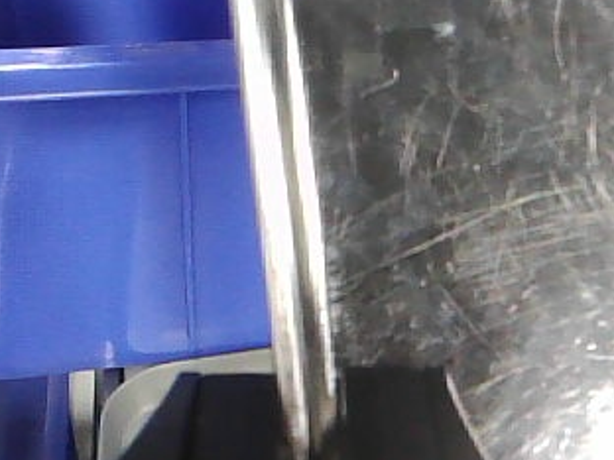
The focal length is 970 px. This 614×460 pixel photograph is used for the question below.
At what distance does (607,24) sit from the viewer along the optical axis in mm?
170

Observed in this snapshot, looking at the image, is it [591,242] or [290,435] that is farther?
[591,242]

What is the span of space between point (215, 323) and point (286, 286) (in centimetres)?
37.2

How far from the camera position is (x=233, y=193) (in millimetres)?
444

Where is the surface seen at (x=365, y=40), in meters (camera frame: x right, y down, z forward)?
(0.010, -0.032, 0.160)

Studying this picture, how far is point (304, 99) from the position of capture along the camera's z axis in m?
0.16

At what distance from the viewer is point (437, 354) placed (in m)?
0.17

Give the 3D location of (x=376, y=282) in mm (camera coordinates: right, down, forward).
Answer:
(11, 8, 160)

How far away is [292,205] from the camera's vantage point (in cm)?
14.1

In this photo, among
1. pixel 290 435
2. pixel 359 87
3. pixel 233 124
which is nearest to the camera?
pixel 290 435

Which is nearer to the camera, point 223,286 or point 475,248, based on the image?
point 475,248

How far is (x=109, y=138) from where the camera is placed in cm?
40.8

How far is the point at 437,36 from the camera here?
0.531ft

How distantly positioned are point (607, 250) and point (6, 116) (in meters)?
0.28

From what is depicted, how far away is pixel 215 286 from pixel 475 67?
12.98 inches

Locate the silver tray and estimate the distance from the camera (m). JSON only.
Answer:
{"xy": [611, 217], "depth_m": 0.174}

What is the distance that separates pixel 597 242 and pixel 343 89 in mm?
53

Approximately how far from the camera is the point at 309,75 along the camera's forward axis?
0.16 meters
